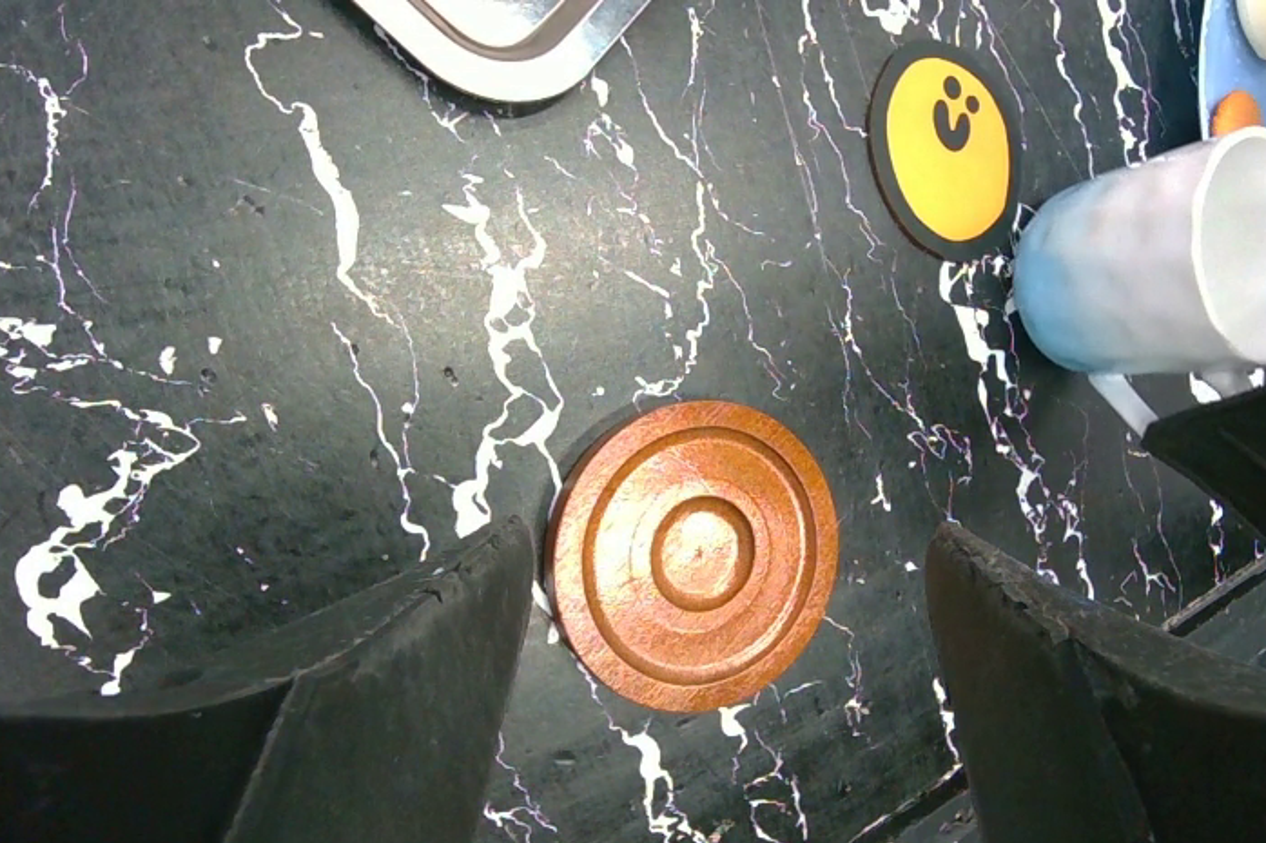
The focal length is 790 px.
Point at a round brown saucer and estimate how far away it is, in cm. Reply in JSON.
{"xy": [697, 517], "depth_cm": 27.7}
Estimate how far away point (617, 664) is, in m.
0.261
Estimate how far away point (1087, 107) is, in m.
0.368
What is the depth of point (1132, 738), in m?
0.072
